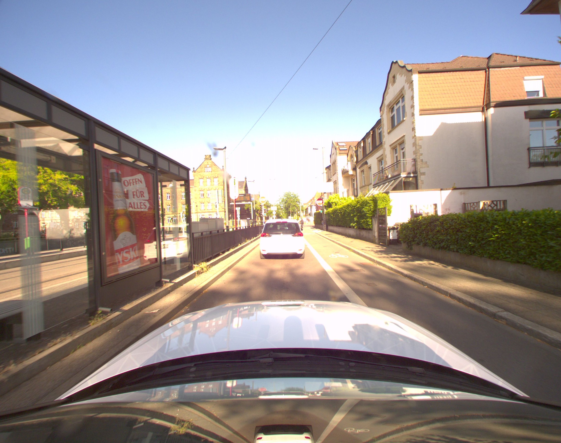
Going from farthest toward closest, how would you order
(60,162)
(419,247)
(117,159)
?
1. (419,247)
2. (60,162)
3. (117,159)

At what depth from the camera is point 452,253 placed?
600cm

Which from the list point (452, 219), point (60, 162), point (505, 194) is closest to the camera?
point (60, 162)

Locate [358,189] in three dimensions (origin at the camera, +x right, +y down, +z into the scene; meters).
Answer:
(10.02, -4.12, 28.34)

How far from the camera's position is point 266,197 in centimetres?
2657

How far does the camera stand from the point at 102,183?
294 centimetres

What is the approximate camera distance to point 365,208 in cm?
1185

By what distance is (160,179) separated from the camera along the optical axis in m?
4.39

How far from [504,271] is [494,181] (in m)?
13.8

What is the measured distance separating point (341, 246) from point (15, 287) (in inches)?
480

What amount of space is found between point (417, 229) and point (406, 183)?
10087 mm

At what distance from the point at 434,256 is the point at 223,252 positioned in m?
7.43

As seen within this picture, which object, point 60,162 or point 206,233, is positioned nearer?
point 60,162

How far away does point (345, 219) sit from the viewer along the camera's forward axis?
16683 mm

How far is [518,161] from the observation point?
14.0m

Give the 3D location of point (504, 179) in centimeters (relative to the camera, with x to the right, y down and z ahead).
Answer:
(1474, -271, 1404)

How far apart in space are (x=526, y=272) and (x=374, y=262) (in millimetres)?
3796

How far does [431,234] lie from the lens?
668 cm

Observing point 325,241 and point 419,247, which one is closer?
point 419,247

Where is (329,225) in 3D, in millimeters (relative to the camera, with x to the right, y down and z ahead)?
(5175, 629, 24320)

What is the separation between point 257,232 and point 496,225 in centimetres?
1485

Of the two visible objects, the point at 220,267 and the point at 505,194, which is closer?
the point at 220,267

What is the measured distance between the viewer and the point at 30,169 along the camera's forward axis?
7.10 feet
